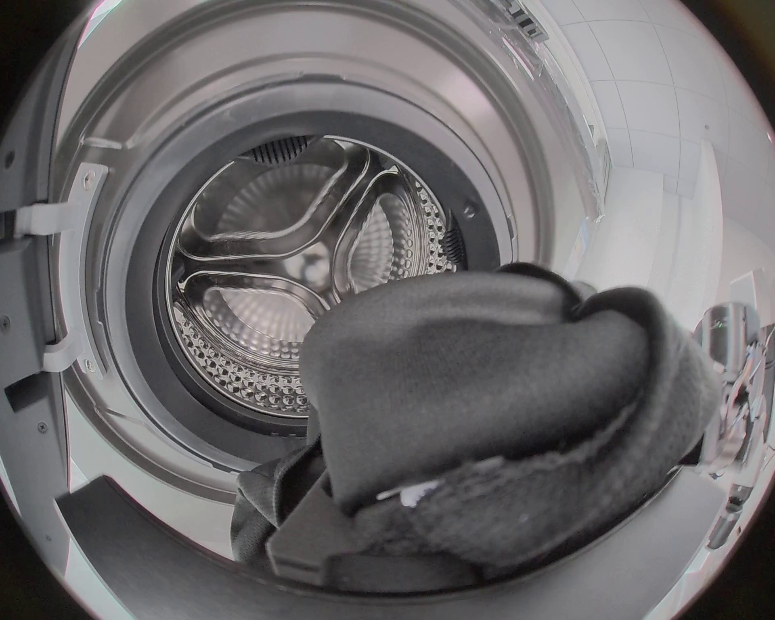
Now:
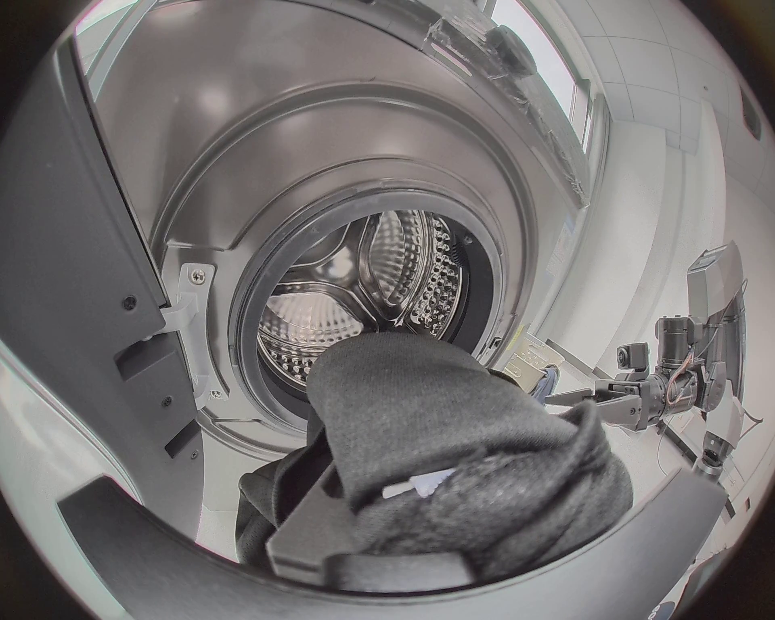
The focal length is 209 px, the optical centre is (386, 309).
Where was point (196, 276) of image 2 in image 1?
moved
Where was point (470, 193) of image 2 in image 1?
[470, 134]
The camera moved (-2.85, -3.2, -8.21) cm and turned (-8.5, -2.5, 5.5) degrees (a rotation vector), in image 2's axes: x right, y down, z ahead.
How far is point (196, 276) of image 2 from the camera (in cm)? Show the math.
In image 1: it moved, so can't triangulate
Depth ≈ 10.4 cm
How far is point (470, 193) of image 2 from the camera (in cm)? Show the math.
In image 1: (470, 134)
Lens distortion: too large to triangulate
Depth ≈ 17.1 cm
